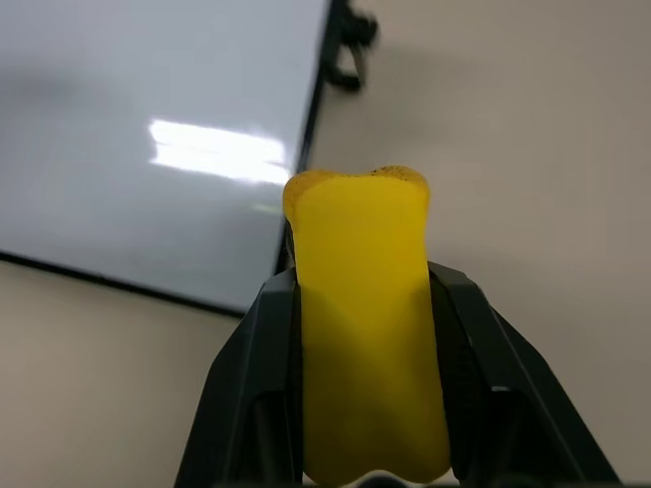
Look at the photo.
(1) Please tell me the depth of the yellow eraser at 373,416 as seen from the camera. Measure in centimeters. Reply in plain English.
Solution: Measured from the camera, the yellow eraser at 373,416 is 7.4 centimeters away.
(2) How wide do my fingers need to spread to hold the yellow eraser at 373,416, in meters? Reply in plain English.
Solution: The yellow eraser at 373,416 has a width of 0.026 meters.
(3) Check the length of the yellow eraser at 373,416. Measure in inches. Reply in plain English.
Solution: From one end to the other, the yellow eraser at 373,416 is roughly 2.3 inches.
